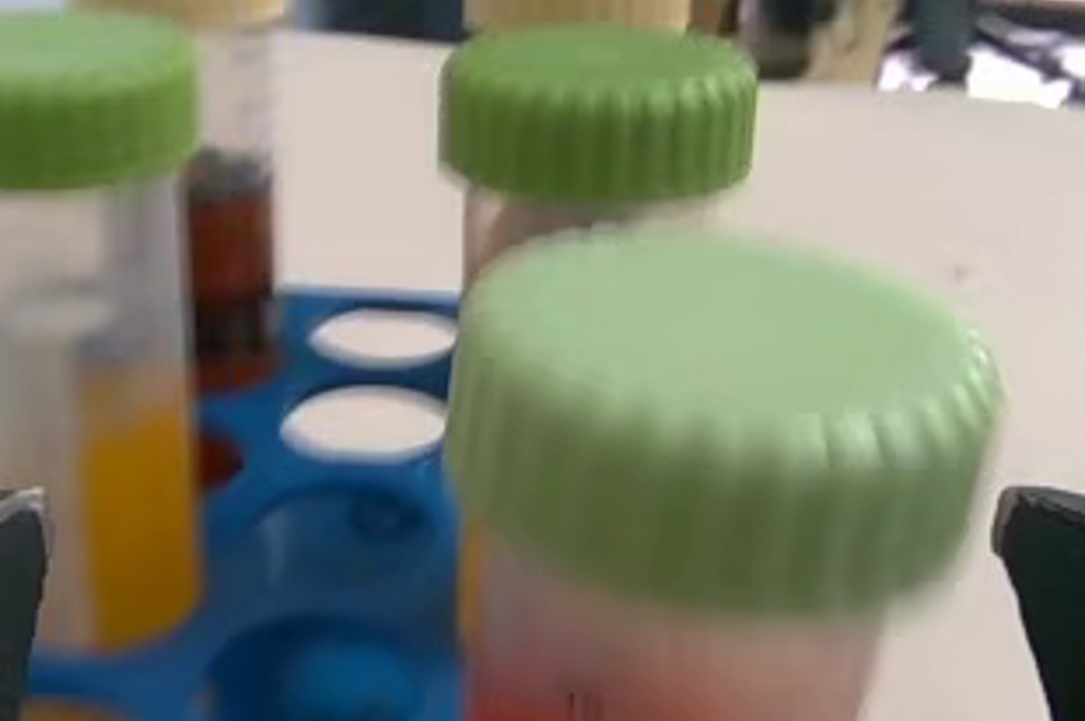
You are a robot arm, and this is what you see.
Prompt: How wide does the hand have to open to take the green cap at x=694, y=421?
Response: 3.4 cm.

Prompt: i need the depth for the green cap at x=694, y=421
Response: 8.1 cm.

